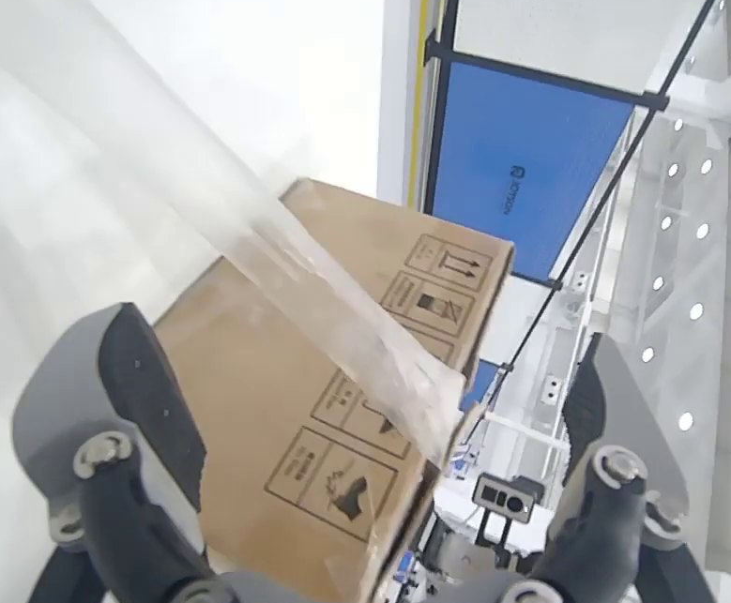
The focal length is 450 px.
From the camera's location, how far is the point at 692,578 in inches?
2.77

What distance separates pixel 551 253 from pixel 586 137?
2.758 ft

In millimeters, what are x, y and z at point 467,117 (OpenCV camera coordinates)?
(553, -993, 2436)

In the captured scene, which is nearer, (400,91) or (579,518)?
(579,518)

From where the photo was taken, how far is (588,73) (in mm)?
2005

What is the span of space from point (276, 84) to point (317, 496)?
0.242m

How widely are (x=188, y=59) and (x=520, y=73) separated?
2315 mm

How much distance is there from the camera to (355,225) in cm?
29.8

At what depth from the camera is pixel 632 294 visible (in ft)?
22.188

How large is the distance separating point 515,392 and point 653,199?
376.9cm

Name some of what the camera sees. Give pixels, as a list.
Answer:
- clear tape strip [285, 263]

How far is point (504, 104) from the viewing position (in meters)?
2.295

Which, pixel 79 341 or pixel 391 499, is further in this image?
pixel 391 499

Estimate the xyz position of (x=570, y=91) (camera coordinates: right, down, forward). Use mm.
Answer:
(963, -992, 2107)

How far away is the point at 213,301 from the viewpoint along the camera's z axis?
0.254 meters

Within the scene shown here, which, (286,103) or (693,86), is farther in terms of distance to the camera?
(693,86)

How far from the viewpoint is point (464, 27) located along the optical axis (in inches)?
82.44

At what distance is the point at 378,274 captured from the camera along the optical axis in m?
0.269
